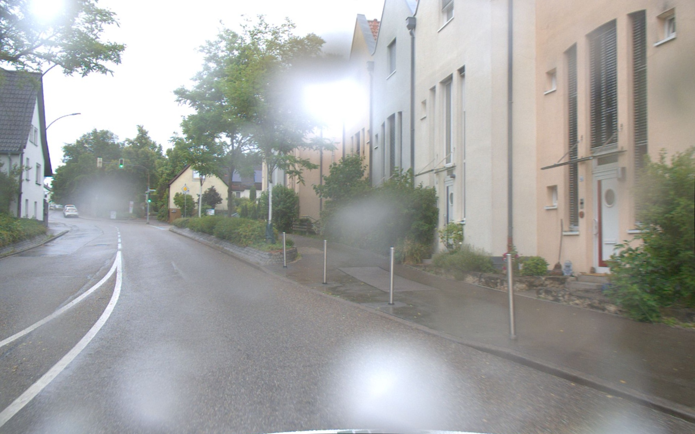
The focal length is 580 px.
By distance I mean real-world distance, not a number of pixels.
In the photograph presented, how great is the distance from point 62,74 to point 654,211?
16514 mm

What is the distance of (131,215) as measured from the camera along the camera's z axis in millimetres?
79385

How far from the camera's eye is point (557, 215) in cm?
1352

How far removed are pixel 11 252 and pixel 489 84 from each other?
18.0m

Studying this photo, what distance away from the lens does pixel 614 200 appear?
11773 mm

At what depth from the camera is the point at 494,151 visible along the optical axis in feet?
46.2

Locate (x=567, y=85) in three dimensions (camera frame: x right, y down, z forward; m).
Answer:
(4.89, -2.80, 13.35)

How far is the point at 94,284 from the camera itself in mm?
12916

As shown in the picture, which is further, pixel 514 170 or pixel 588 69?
pixel 514 170

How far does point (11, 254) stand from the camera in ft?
68.9

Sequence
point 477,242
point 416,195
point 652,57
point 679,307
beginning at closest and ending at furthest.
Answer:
point 679,307, point 652,57, point 477,242, point 416,195

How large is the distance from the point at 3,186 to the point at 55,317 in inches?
1093

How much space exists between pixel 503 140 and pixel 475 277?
3294 millimetres

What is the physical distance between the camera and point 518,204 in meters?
14.2

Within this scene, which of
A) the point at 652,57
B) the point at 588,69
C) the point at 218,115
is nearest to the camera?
the point at 652,57

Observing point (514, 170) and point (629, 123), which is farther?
point (514, 170)

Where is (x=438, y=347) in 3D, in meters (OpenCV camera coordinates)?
(0.98, 1.48, 6.74)

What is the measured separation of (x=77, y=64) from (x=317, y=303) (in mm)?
11546

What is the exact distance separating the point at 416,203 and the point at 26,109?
28.0m

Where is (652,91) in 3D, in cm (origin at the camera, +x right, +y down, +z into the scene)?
(547, -212, 1069)

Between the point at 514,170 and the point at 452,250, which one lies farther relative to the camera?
the point at 452,250

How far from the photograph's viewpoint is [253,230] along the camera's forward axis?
20469 millimetres

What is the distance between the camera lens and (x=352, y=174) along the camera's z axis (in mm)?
23750
